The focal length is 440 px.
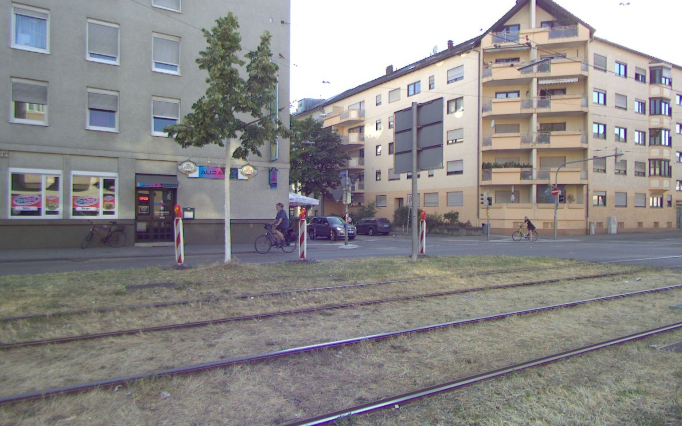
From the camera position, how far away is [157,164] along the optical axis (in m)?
18.8

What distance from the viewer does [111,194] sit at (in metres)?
17.9

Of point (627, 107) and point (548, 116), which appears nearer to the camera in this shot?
point (548, 116)

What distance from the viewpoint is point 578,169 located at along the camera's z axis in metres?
35.1

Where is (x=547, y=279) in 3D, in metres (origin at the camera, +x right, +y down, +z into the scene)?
(4.26, 1.32, 9.21)

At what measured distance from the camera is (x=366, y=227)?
121 feet

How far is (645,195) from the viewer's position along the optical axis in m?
42.1

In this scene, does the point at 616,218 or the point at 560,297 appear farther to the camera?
the point at 616,218

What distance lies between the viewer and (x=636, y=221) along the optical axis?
136 feet

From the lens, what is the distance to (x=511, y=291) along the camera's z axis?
7.91 metres

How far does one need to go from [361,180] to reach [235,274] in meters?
43.9

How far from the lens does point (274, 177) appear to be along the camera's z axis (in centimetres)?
2173

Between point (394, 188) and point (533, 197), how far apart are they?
14410mm

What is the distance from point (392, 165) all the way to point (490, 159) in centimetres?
2787

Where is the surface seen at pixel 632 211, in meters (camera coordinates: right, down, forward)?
(26.59, -0.15, 40.86)

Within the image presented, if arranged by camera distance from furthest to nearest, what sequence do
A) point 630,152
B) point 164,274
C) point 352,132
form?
point 352,132
point 630,152
point 164,274

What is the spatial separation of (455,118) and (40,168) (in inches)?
1304

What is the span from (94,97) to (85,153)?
226cm

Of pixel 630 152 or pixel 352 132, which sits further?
pixel 352 132

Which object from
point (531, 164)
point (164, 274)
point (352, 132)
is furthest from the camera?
point (352, 132)

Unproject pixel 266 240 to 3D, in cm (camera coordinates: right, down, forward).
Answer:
(-305, 105, 1758)

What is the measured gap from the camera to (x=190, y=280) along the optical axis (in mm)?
8100

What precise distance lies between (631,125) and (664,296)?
40402mm
